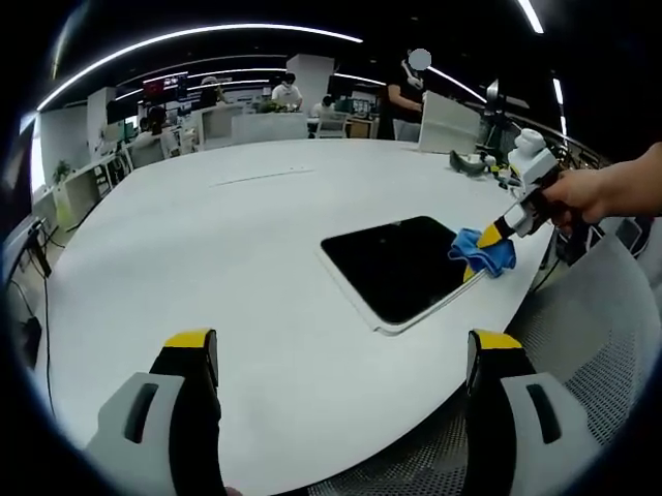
As seen in the photo, which lies farther from the camera: the spot at 428,210 or the spot at 340,123?
the spot at 340,123

How far is the spot at 340,123 from the spot at 283,431?
369.8 cm

Is the spot at 283,431 further away from the camera than the spot at 228,344?
no

Using depth, how far is the spot at 259,423 from the spot at 364,93?
567.9 cm

The spot at 245,91 and the spot at 428,210: distance?
564.7 cm

